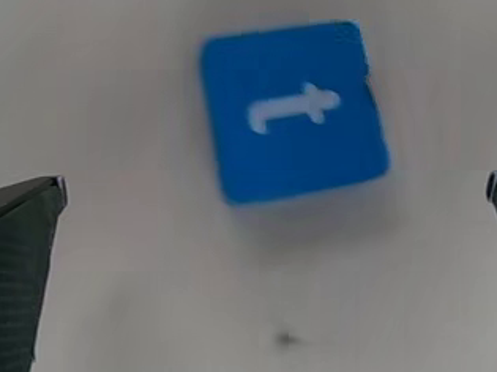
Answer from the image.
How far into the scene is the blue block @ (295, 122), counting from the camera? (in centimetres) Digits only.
12.3
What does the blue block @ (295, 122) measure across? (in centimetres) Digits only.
3.3
